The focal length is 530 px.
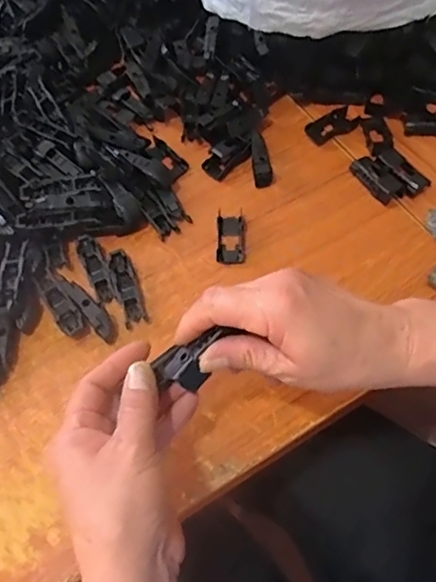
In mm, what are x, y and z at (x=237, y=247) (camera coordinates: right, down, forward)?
(18, -39, 478)

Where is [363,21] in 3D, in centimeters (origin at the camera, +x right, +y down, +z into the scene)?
(13.3, -24.7, 47.8)

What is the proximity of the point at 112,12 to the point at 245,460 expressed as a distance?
537mm

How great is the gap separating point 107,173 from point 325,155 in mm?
216

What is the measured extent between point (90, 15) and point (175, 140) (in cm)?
21.9

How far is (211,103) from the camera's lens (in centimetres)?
54.9

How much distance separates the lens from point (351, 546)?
475 millimetres

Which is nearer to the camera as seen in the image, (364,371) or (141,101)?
(364,371)

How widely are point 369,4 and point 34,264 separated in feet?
1.22

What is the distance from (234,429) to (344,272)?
0.17 meters

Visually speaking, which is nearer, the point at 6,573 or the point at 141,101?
the point at 6,573

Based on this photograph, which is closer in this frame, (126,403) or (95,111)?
(126,403)

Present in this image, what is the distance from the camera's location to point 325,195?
1.666ft

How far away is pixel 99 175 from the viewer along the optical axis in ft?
1.64

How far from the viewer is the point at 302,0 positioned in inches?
18.21

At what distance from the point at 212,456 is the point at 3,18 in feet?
1.88

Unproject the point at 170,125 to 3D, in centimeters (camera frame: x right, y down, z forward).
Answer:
(-5.1, -17.6, 56.1)

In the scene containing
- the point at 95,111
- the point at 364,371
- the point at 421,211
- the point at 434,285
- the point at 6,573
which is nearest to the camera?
the point at 364,371

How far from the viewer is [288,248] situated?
0.47 metres

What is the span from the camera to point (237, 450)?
391 millimetres

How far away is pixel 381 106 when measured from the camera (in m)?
0.56

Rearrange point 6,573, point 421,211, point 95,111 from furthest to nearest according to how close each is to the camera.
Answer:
point 95,111 > point 421,211 > point 6,573

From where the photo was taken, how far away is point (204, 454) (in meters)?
0.39
